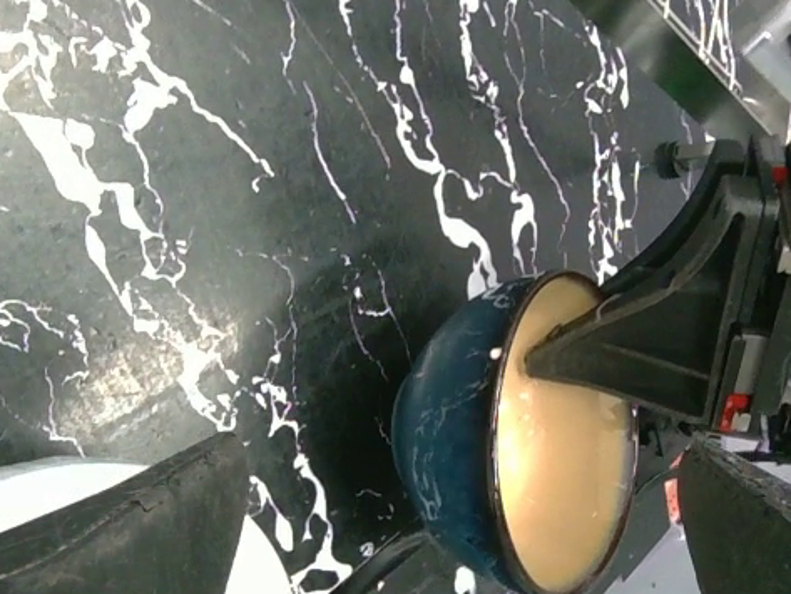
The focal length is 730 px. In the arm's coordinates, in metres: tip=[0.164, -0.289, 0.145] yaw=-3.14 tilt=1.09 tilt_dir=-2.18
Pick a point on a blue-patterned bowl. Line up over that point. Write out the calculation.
Blue-patterned bowl: at (447, 439)
Spot straight below the gripper: (169, 398)
Gap right in the picture ≈ 0.060 m
Gap up in the picture ≈ -0.013 m
Picture right, in the arm's axes = (cos(yaw), sin(yaw)) = (cos(-3.14), sin(-3.14)) = (-1.000, -0.002)
Picture up, in the arm's axes = (-sin(yaw), cos(yaw)) = (0.002, -1.000)
Move = gap right · picture right + gap up · picture up = 0.060 · (-1.000, -0.002) + (-0.013) · (0.002, -1.000) = (-0.060, 0.013) m
New position = tip + move = (0.164, -0.289) + (-0.060, 0.013) = (0.104, -0.276) m
Distance to move = √((-0.060)² + 0.013²) = 0.061 m
Lined up to begin with (within 0.02 m)? 0.061 ≥ 0.02, so no
